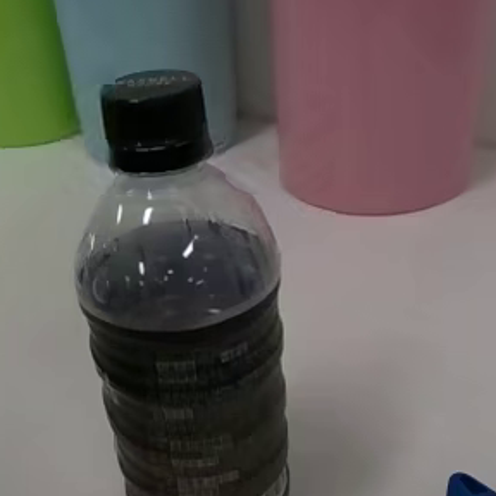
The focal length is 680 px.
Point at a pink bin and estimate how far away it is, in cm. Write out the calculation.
Pixel: (383, 4)
Endpoints: (275, 36), (488, 25)
Size in pixels = √((488 - 275)² + (36 - 25)²) = 213 px
True size ≈ 14.0 cm
Distance = focal length × true size / size in pixels = 680 × 14.0 / 213 = 44.7 cm
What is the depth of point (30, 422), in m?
0.347
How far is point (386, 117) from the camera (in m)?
0.456
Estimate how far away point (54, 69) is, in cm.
64.9
